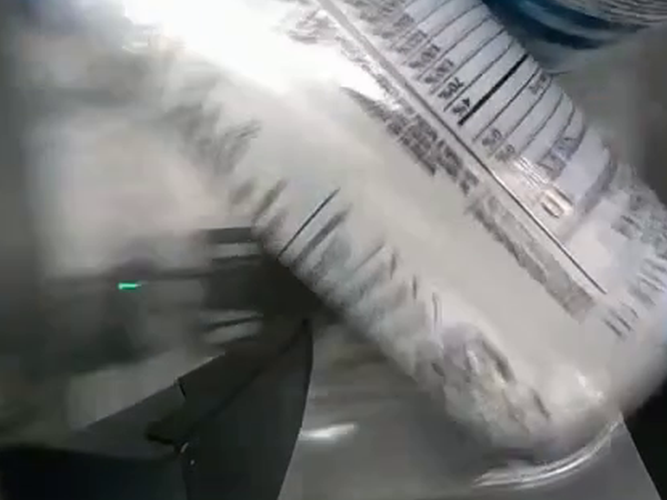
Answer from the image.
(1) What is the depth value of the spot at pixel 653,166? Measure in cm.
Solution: 12.7
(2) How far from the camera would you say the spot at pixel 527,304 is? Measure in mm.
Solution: 69
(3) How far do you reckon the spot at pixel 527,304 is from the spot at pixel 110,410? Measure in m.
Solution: 0.134
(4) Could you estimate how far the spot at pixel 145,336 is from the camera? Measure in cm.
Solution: 15.5
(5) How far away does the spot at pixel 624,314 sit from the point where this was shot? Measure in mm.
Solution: 69
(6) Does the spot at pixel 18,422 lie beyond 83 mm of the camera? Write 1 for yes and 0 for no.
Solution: 1
